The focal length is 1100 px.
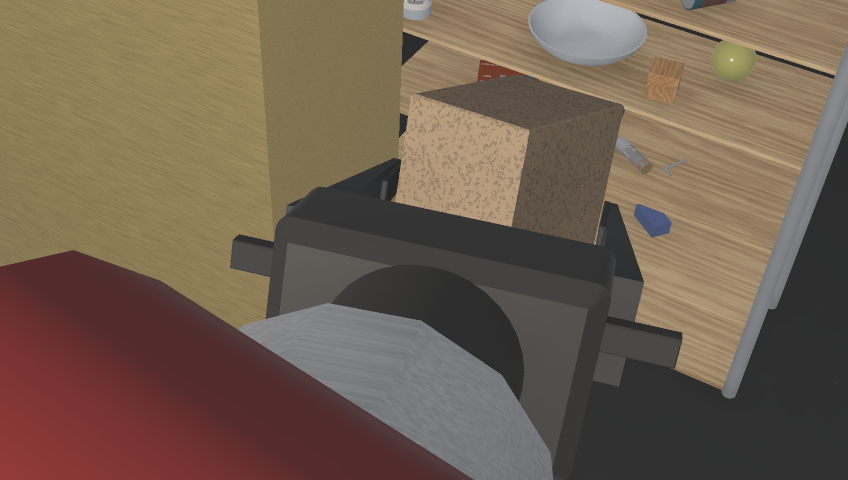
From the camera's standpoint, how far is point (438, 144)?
380 mm

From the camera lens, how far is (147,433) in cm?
12.5

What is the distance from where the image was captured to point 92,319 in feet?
0.471

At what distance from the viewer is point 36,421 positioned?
0.125 m

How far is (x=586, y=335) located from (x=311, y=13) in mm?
969

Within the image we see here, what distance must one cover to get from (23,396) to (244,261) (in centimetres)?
18.1

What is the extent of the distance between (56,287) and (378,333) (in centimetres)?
5.9

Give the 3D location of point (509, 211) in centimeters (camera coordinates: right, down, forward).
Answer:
(2.9, -1.0, 37.0)

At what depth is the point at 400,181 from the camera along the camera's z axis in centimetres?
39.3

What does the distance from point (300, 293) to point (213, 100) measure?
961 mm

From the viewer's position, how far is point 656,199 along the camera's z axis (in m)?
1.462

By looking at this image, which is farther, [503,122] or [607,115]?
[607,115]

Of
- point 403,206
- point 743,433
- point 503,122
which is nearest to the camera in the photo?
point 403,206

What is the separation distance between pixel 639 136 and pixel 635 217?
139 millimetres

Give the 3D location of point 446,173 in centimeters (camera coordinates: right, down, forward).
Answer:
(0.8, -2.3, 38.1)

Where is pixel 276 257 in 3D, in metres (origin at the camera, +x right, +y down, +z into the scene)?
(-0.036, 0.004, 0.269)

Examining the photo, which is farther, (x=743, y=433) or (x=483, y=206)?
(x=743, y=433)

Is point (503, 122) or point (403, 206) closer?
point (403, 206)

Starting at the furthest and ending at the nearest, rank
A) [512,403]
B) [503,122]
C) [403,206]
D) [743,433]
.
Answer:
[743,433] > [503,122] > [403,206] > [512,403]

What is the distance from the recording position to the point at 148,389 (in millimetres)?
133

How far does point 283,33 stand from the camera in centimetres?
113.8

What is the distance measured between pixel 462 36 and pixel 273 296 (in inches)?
49.04

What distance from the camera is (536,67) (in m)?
1.434
